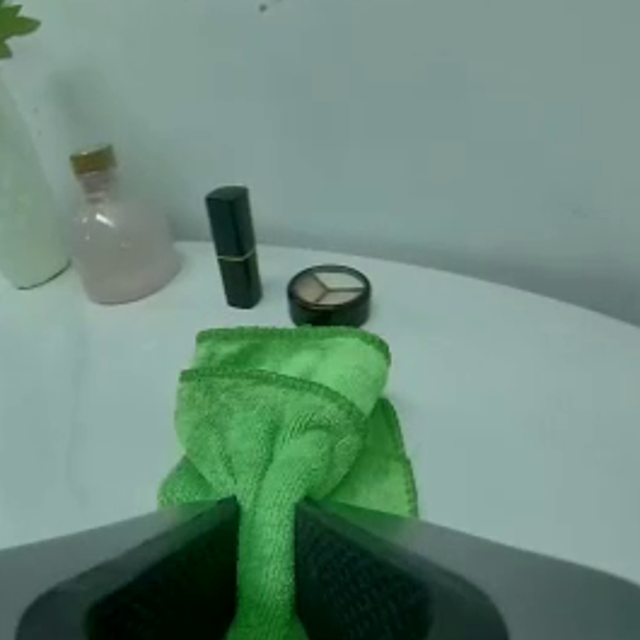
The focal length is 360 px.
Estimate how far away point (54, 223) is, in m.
0.289
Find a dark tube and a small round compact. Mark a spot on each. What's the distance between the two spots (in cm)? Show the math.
Dark tube: at (230, 252), depth ~ 20.8 cm
Small round compact: at (334, 298), depth ~ 20.2 cm
Offset across the image ~ 6.5 cm
Depth offset = 20.8 - 20.2 = 0.6 cm
Straight-line distance = sqrt(offset across the image**2 + depth offset**2) = sqrt(6.5**2 + 0.6**2) = 6.5 cm
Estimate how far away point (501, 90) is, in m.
0.167
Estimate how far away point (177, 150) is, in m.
0.291
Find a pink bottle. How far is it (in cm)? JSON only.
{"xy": [124, 240], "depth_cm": 23.8}
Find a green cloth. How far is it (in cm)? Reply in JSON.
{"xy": [288, 431], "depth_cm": 11.7}
